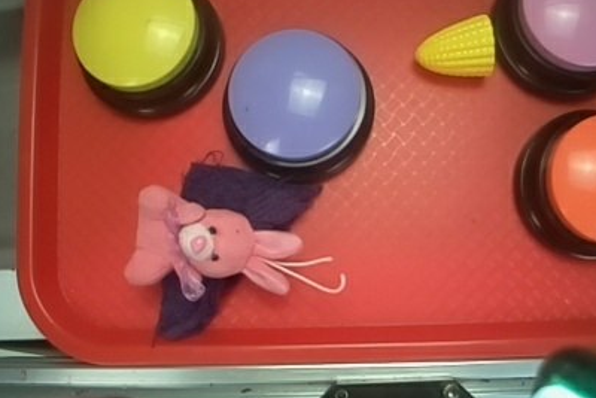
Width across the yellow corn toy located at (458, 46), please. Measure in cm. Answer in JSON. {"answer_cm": 2.8}
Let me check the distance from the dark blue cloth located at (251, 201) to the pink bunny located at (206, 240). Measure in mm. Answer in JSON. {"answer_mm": 37}
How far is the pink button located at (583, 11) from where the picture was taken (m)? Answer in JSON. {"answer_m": 0.262}
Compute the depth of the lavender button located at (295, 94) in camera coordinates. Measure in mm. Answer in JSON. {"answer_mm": 259}
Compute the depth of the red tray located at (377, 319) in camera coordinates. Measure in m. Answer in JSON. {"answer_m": 0.288}
